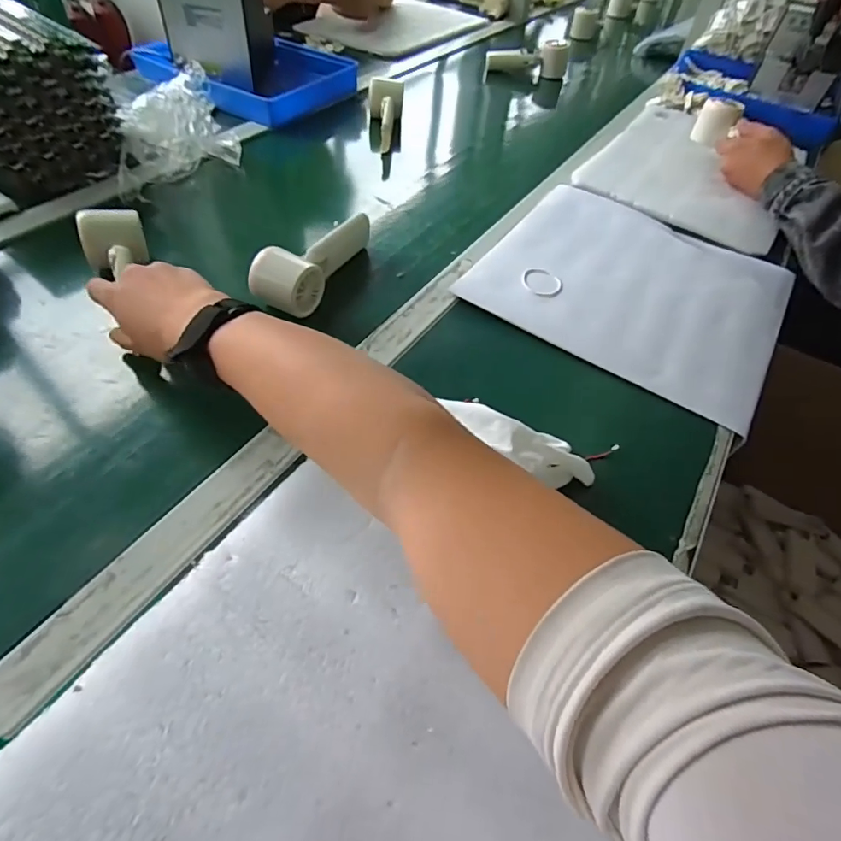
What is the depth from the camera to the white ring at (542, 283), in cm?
54.6
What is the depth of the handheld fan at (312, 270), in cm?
52.1
